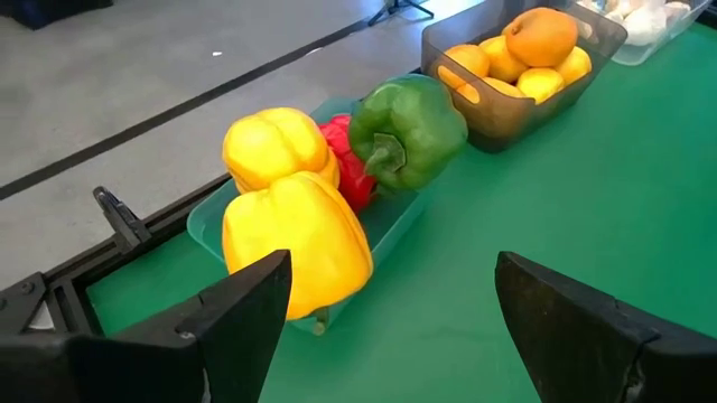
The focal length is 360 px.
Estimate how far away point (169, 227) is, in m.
0.323
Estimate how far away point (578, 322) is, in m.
0.073
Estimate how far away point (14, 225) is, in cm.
131.8
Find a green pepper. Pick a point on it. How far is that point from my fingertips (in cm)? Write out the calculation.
Where the fingertips would meet: at (395, 268), depth: about 11.0 cm
Green pepper: at (407, 129), depth: about 23.2 cm
Ahead = object depth - fingertip depth = 23.2 - 11.0 = 12.2 cm
Right of the fingertips: about 1.9 cm
Down from the fingertips: about -6.7 cm
Distance = sqrt(ahead^2 + right^2 + down^2) = sqrt(12.2^2 + 1.9^2 + (-6.7)^2) = 14.0 cm
